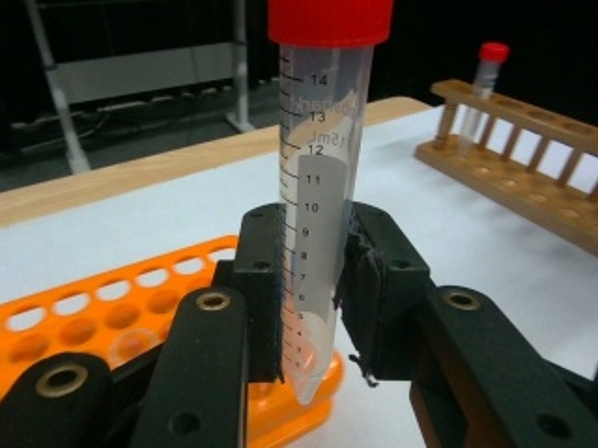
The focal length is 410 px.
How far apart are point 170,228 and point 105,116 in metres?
1.85

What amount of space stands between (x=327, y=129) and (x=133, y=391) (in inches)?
2.15

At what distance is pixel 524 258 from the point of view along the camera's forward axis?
34.6cm

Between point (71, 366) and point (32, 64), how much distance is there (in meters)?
2.11

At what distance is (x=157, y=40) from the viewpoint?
1.80 metres

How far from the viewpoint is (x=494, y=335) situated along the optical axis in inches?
2.55

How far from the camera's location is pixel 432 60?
123.0 cm

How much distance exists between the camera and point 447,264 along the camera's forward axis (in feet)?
1.09

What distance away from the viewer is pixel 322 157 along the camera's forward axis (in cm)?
7.0

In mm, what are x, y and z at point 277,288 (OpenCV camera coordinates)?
(-4, 13, 79)

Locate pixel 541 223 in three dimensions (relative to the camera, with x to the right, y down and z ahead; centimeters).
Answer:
(22.0, -0.1, 38.2)

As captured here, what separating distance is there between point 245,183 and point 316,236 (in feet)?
1.10

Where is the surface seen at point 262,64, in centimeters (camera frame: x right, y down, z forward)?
(-21.3, -92.3, 233.3)

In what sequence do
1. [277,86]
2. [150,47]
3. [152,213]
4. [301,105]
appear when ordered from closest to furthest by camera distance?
1. [301,105]
2. [152,213]
3. [150,47]
4. [277,86]

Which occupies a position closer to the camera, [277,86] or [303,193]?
[303,193]

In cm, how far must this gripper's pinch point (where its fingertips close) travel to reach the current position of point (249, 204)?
27.3

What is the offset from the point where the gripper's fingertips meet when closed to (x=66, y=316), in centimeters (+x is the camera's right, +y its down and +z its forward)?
(-12.7, 4.2, 9.5)

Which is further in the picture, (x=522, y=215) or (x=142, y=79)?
(x=142, y=79)

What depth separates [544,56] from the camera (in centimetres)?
96.7

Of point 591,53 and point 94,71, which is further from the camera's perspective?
point 94,71

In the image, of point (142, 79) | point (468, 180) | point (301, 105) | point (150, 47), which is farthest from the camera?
point (150, 47)

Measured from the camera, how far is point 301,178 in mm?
74

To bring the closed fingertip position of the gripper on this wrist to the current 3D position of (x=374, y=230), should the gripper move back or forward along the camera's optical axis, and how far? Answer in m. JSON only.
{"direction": "back", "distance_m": 0.028}

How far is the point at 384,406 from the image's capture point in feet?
0.76

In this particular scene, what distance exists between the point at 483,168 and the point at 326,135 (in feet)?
1.36

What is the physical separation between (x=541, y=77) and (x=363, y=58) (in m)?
1.12

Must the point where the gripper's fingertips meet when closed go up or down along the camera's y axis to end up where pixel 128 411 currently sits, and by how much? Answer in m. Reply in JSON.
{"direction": "down", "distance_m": 0.023}
